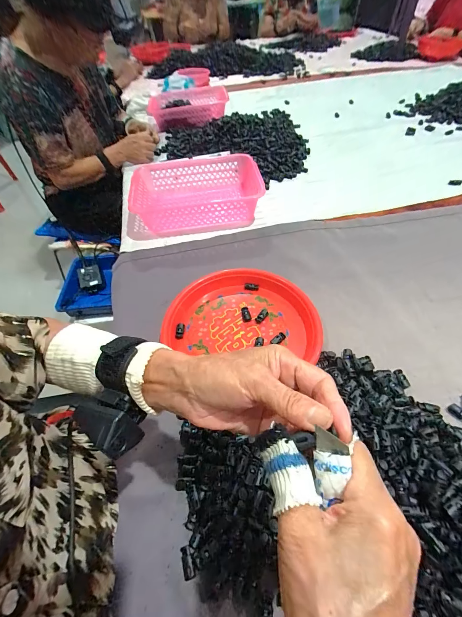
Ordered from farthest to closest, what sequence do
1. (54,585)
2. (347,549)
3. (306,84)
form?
(306,84) → (54,585) → (347,549)

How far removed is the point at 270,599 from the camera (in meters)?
0.273

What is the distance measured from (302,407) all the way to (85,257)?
3.497 ft

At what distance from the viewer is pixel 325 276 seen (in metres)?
0.554

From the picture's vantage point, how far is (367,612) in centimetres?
11.3

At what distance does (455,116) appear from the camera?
0.977 metres

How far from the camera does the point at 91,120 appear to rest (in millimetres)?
872

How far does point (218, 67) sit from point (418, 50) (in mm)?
1107

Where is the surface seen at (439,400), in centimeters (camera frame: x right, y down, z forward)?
(29.4, 12.9, 38.2)

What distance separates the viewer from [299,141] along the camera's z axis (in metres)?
0.873

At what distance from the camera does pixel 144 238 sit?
2.146 ft

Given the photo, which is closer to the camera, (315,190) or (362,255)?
(362,255)

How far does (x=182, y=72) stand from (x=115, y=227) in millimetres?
949

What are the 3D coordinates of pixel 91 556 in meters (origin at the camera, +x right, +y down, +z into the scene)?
(-0.141, 0.251, 0.274)

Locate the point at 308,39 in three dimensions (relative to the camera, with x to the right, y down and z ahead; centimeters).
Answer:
(58.5, -202.7, 203.9)

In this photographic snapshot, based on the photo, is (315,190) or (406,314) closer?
(406,314)

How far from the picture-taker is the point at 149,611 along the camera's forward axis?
273mm

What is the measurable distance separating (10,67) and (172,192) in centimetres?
49.4

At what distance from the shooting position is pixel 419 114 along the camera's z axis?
39.08 inches

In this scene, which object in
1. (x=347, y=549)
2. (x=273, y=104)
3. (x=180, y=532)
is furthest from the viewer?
(x=273, y=104)

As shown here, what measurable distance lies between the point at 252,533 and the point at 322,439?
215mm

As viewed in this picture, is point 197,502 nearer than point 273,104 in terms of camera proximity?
Yes

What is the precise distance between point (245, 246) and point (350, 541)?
0.540m
